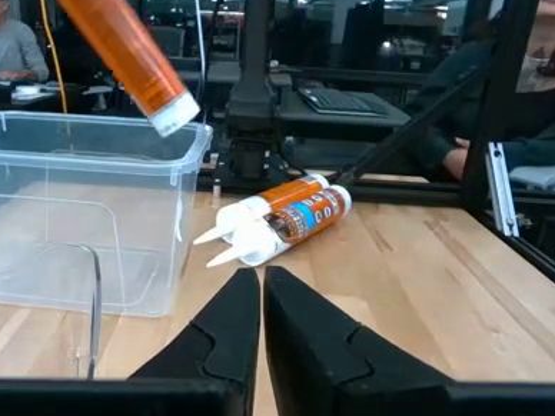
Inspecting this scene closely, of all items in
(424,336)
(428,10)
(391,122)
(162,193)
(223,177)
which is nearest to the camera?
(162,193)

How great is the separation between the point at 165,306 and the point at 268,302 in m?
0.346

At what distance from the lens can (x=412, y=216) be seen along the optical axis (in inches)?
30.04

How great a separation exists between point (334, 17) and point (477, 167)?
2484 millimetres

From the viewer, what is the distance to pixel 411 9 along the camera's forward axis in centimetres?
302.8

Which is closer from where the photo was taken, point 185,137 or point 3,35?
point 185,137

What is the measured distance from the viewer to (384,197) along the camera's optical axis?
813mm

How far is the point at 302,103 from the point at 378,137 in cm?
29.0

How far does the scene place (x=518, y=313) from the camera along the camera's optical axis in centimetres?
51.2

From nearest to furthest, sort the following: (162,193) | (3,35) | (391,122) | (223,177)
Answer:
(162,193), (223,177), (391,122), (3,35)

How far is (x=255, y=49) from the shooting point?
0.678 m

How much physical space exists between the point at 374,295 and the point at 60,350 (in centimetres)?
31.4

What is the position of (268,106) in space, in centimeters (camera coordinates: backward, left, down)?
(-70.6, 1.6, -15.4)

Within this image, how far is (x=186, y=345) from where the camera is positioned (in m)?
0.066

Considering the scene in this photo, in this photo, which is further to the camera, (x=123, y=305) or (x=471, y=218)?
(x=471, y=218)

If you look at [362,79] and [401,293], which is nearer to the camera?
[401,293]

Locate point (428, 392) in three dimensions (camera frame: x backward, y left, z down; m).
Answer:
(-0.040, -0.012, 0.015)

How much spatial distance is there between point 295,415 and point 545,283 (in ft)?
1.973

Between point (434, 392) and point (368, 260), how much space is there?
1.830 feet

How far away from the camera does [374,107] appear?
4.720ft

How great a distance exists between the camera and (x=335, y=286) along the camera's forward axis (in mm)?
515

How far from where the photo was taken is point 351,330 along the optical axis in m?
0.075

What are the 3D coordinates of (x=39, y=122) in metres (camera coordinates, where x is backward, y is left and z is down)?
(-0.494, 0.269, -0.097)
